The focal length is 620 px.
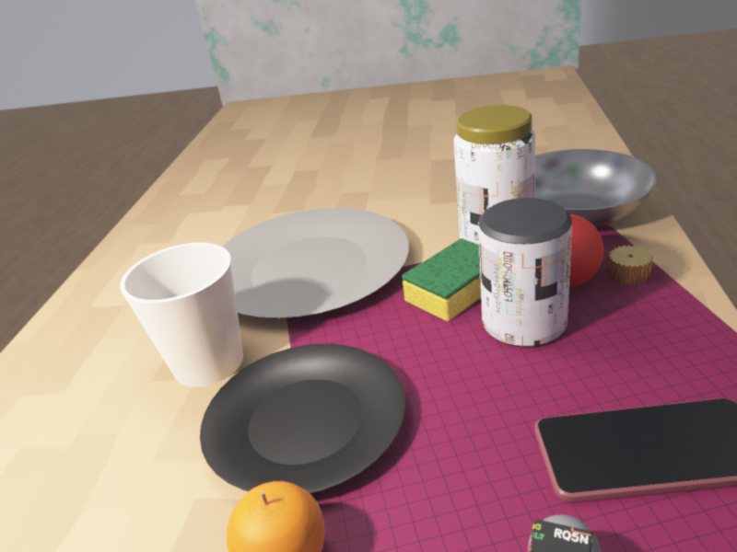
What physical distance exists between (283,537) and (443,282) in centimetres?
29.1

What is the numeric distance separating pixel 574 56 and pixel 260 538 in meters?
1.119

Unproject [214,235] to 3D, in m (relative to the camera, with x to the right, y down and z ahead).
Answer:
(-0.198, -0.052, 0.795)

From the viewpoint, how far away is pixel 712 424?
0.429m

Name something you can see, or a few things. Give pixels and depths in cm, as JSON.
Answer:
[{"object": "cup", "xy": [191, 318], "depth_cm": 49.8}, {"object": "plate", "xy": [302, 418], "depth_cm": 49.3}, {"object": "can", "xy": [525, 270], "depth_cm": 48.8}, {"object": "bowl", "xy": [593, 183], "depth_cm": 74.7}]

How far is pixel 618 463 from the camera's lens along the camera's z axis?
1.355 feet

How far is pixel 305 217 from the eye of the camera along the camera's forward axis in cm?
76.8

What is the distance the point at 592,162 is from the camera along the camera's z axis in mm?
752

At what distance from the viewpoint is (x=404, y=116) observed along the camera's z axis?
3.558 feet

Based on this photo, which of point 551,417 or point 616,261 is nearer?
point 551,417

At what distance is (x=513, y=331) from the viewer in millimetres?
525

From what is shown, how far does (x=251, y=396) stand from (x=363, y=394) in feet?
0.307

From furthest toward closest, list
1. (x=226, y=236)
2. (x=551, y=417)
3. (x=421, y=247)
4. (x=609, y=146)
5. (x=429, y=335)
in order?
(x=609, y=146) > (x=226, y=236) > (x=421, y=247) > (x=429, y=335) > (x=551, y=417)

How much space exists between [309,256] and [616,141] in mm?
480

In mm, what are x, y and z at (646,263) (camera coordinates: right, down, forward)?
(259, -12, 579)

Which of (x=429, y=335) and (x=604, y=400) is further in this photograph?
(x=429, y=335)

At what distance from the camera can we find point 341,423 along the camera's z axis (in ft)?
1.583

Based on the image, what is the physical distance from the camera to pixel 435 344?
0.554 m
